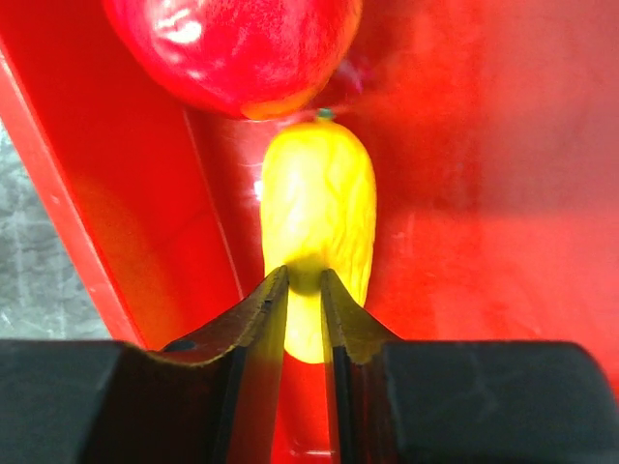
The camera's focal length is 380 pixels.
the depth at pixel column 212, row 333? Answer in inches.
3.3 in or so.

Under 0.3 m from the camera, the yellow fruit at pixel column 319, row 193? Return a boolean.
true

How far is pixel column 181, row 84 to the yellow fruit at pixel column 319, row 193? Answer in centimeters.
Best guess: 5.8 cm.

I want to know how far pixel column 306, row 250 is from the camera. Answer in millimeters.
142 mm or so.

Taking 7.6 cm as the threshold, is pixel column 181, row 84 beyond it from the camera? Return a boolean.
true

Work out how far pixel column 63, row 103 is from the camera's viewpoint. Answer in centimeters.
Pixel column 63, row 103 sits about 11.8 cm away.

